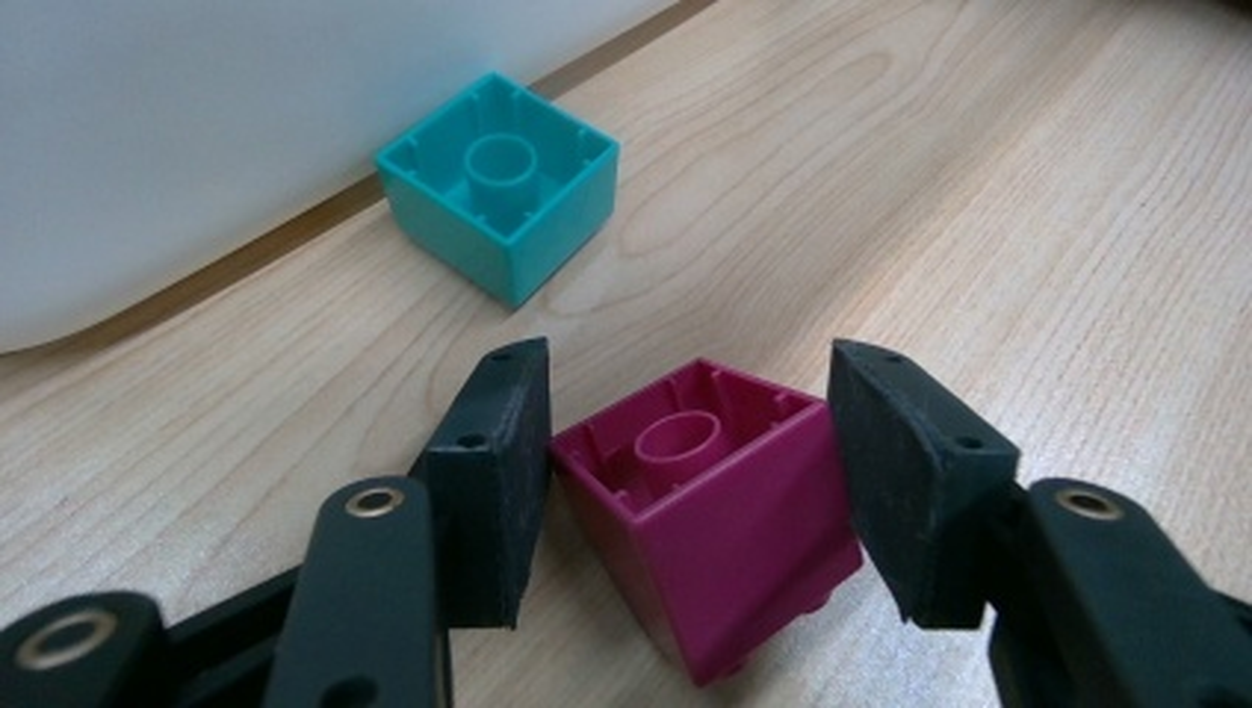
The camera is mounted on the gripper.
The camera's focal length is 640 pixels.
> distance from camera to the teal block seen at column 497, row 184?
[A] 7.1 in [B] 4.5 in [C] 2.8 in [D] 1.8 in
B
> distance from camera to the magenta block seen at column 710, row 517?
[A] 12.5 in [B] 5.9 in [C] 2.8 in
C
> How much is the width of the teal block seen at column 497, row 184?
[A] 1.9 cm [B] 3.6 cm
B
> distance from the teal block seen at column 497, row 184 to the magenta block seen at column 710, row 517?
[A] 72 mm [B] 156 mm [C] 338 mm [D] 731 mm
A
